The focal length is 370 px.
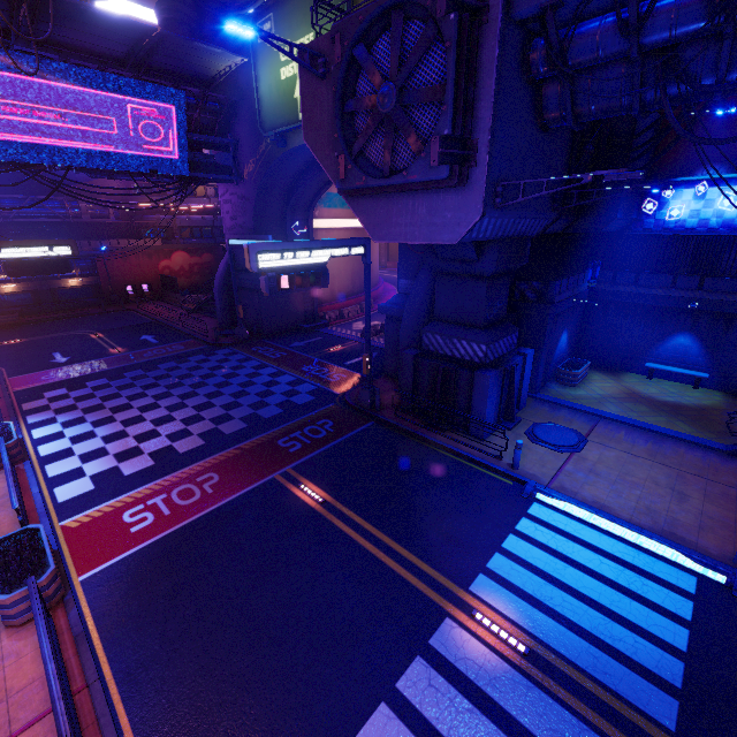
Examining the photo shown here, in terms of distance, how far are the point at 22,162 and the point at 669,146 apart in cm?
2854

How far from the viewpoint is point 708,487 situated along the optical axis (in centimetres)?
1138

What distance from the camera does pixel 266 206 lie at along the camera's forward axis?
26.0 metres

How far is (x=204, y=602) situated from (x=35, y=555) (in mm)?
3973

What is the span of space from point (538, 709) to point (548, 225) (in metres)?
14.0

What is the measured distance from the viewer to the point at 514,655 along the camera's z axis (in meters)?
7.19

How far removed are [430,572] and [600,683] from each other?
3608mm

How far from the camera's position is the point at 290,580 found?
8773 millimetres

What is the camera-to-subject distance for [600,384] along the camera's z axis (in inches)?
732

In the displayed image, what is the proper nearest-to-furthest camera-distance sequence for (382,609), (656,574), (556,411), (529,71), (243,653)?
(243,653)
(382,609)
(656,574)
(529,71)
(556,411)

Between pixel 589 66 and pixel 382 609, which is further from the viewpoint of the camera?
pixel 589 66

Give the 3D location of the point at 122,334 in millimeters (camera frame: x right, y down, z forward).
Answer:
(-19734, -2727, 29578)

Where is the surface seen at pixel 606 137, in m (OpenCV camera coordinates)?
(10.76, -10.45, 16.67)

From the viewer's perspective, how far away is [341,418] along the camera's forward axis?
1617 centimetres

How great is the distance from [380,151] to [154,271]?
135 feet

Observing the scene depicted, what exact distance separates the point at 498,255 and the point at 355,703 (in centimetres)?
1222

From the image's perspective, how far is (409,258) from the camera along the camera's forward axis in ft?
57.8

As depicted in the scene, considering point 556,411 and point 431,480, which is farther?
point 556,411

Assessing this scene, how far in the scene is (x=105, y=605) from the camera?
8.27 metres

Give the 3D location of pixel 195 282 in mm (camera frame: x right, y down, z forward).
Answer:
(-21737, -10760, 46219)

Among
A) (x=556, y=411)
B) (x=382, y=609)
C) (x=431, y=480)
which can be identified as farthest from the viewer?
(x=556, y=411)

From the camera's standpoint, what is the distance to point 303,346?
26.1 metres
